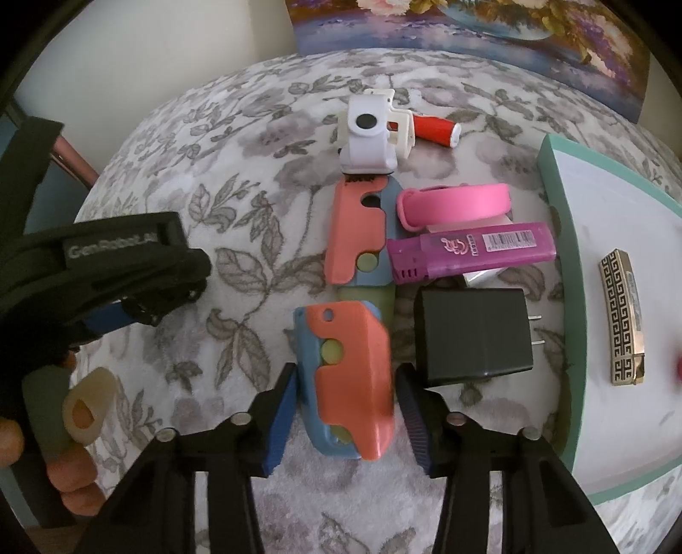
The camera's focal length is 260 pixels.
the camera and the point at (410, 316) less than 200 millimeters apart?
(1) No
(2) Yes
(2)
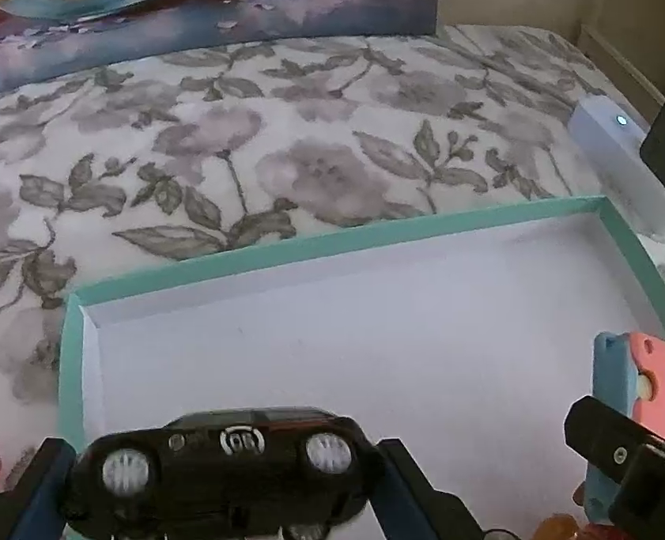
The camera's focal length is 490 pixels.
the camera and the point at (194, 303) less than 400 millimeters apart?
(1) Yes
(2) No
(1)
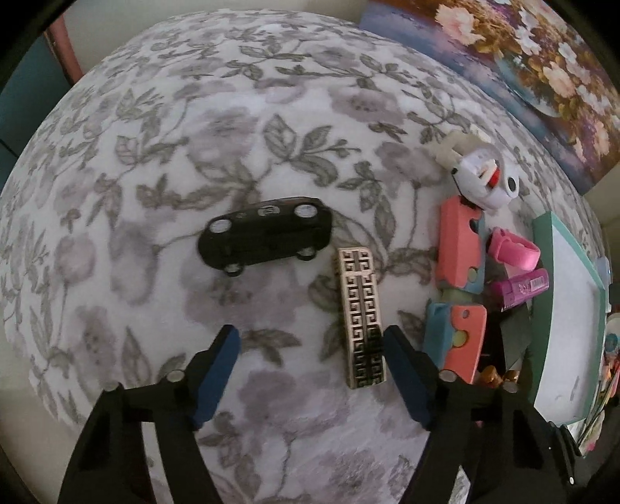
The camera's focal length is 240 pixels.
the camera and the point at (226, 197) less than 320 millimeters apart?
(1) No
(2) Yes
(2)
